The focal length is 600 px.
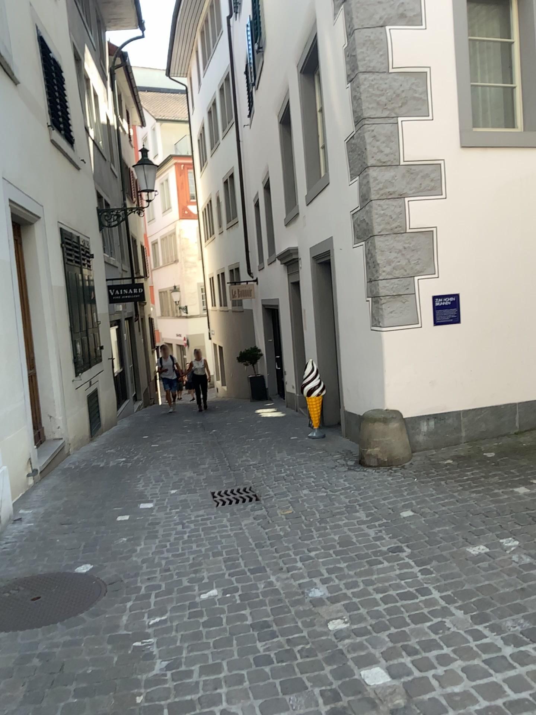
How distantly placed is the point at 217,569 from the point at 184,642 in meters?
0.77

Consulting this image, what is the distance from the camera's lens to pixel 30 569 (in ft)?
11.9

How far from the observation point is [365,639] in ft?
8.38

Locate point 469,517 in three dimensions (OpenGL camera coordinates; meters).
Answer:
(1.28, -1.03, -3.82)

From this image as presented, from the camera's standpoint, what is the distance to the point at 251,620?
2.81 metres

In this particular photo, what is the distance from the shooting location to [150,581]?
3365 mm

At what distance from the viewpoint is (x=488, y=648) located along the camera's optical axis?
94.1 inches

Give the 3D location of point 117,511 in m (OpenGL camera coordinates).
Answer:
(-1.18, -1.21, -4.64)

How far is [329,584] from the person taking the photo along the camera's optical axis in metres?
3.11

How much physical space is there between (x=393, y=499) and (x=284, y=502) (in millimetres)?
822

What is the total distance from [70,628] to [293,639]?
43.5 inches

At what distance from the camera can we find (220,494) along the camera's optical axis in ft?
16.0

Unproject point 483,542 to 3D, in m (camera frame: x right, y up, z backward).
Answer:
(1.22, -1.06, -3.40)

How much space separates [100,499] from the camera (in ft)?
16.2

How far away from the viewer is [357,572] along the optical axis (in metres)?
3.21
